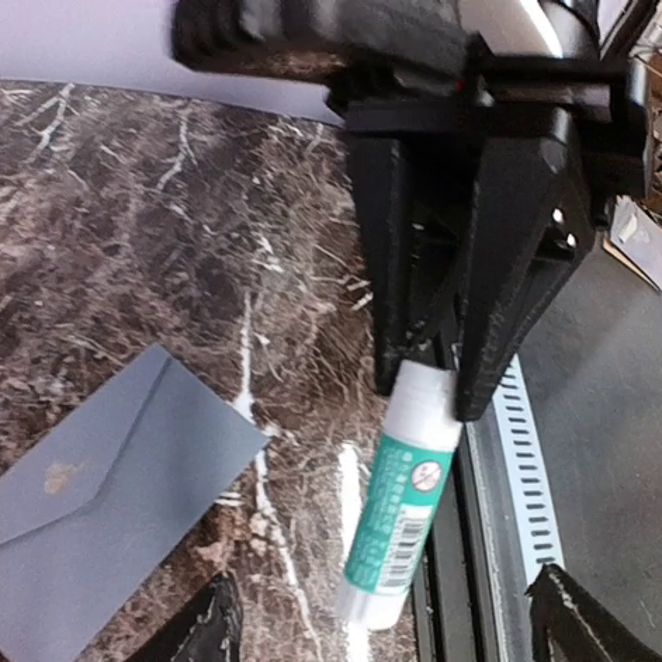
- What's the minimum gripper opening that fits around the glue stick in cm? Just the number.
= 2.1
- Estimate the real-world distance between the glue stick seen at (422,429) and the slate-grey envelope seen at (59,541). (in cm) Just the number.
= 23.0
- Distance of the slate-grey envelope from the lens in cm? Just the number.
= 21.9
